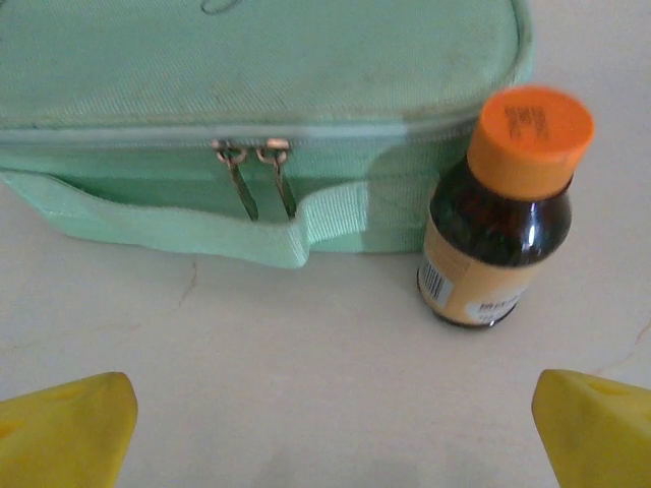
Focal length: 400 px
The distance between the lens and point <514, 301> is 15.3 cm.
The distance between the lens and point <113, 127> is 14.3 cm.
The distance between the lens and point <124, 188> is 17.3 cm.
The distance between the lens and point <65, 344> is 19.3 cm.
